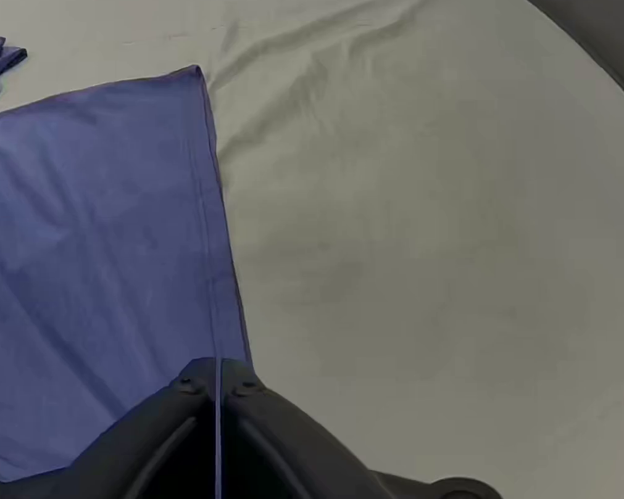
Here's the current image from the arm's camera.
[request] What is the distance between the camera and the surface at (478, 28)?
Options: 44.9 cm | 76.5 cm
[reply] 44.9 cm
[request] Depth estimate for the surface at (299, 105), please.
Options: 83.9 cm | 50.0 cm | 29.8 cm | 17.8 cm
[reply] 29.8 cm
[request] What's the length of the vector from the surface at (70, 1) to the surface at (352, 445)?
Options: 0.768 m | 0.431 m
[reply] 0.768 m
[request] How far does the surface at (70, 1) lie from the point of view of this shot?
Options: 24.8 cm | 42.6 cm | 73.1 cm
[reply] 42.6 cm
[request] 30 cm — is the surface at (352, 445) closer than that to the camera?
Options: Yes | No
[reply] Yes
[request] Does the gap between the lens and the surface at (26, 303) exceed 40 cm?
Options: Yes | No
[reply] No
